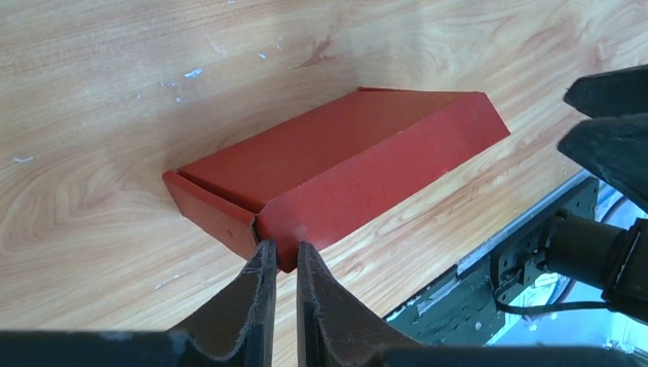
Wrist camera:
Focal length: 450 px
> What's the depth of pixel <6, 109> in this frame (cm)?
15.6
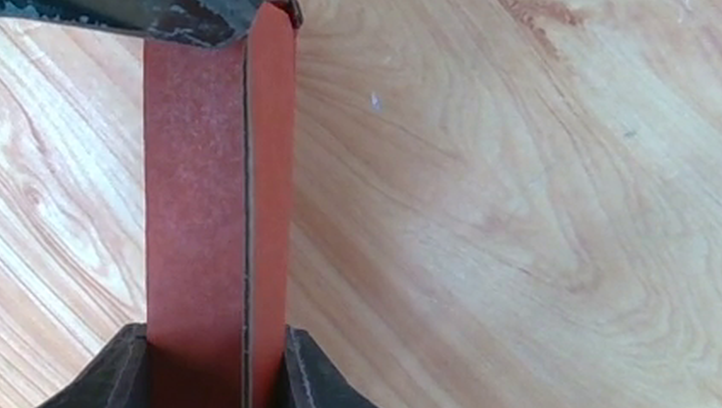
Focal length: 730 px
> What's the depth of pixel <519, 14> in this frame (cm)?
19.5
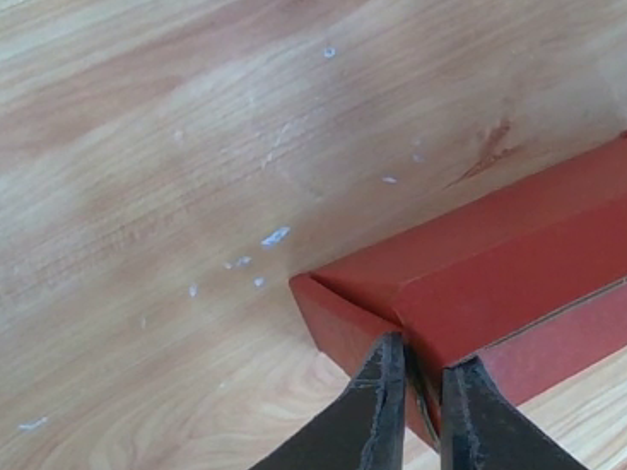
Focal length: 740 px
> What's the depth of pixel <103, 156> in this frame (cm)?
19.8
